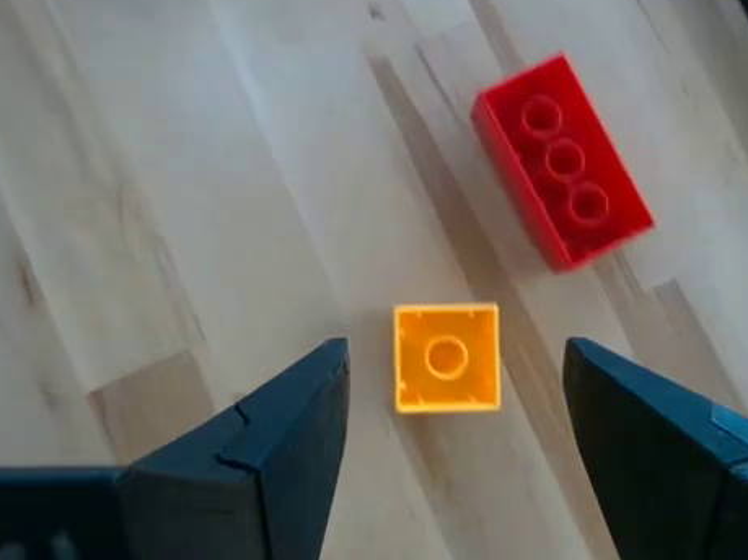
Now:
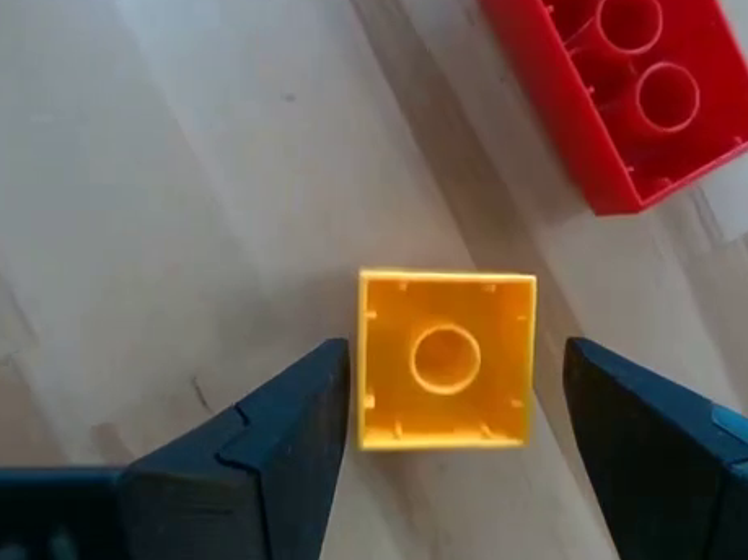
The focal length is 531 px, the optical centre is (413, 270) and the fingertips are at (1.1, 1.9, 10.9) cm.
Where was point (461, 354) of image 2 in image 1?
[456, 355]
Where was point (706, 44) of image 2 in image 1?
[610, 174]
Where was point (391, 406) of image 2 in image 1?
[416, 387]
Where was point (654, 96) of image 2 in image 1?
[581, 203]
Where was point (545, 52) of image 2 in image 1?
[516, 176]
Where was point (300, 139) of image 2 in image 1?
[367, 219]
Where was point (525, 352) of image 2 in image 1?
[493, 352]
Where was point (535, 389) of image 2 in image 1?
[510, 378]
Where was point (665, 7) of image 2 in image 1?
[586, 153]
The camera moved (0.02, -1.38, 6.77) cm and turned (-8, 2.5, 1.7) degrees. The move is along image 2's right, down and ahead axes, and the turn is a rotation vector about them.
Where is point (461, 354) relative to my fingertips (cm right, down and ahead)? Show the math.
Match in image 1: (456, 355)
Lens distortion: small
Corrected for the turn = (456, 355) rotated by (8, -2.5, -1.7) degrees = (434, 279)
Parallax in y = 279 - 354 = -75 px
Pixels from centre = 279 - 270 = 9 px
Depth = (focal length · move down - pixels from centre · move ahead) / parallax = (531 · (-1.38) - 9 · 6.77) / (-75) = (-732.78 - 60.93) / (-75) = -793.71 / (-75) = 10.6 cm
Right of the camera = (x - centre x) · depth / focal length = (461 - 413) · 10.6 / 531 = 1.0 cm
Down from the camera = (y - centre y) · depth / focal length = (354 - 270) · 10.6 / 531 = 1.7 cm
From the fingertips = (right, down, depth) - fingertips = (1.0, 1.7, 10.6) - (1.1, 1.9, 10.9) = (-0.1, -0.2, -0.3) cm
Between the fingers? yes
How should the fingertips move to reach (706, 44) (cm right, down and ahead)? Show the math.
Match in image 1: (610, 174)
Lens distortion: small
Corrected for the turn = (610, 174) rotated by (8, -2.5, -1.7) degrees = (587, 91)
Parallax in x = 587 - 706 = -119 px
Pixels from centre = 587 - 413 = 174 px
Depth = (focal length · move right - pixels from centre · move ahead) / parallax = (531 · 0.02 - 174 · 6.77) / (-119) = (10.62 - 1177.98) / (-119) = -1167.36 / (-119) = 9.8 cm
Right of the camera = (x - centre x) · depth / focal length = (706 - 413) · 9.8 / 531 = 5.4 cm
Down from the camera = (y - centre y) · depth / focal length = (44 - 270) · 9.8 / 531 = -4.2 cm
From the fingertips = (right, down, depth) - fingertips = (5.4, -4.2, 9.8) - (1.1, 1.9, 10.9) = (4.3, -6.1, -1.1) cm
Between the fingers? no
